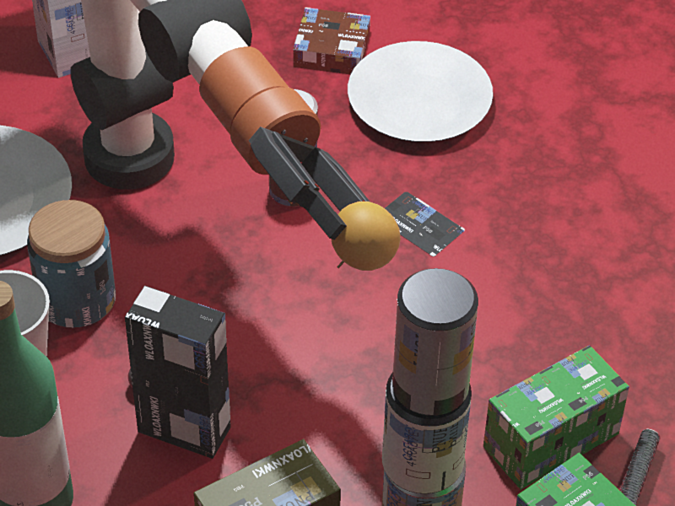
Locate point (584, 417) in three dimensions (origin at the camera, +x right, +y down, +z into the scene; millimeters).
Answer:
(235, 157, 1750)

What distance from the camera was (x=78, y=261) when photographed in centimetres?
182.8

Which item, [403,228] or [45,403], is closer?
[45,403]

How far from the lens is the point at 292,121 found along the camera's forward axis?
1678mm

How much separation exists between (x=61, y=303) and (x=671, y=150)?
0.72 metres

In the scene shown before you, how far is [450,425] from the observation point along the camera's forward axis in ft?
5.13

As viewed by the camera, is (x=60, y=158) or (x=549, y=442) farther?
(x=60, y=158)

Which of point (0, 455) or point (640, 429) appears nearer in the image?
point (0, 455)

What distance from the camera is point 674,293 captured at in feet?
6.38

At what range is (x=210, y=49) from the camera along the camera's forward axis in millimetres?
1736

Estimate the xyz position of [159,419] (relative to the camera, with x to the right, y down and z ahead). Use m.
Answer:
(-0.172, 0.162, 1.779)

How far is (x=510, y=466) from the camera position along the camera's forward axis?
1769mm

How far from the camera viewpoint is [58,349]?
1881 mm

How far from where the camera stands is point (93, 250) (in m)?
1.83

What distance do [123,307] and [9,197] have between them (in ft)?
0.67

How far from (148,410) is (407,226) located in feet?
1.27

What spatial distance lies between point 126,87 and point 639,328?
59.6 cm
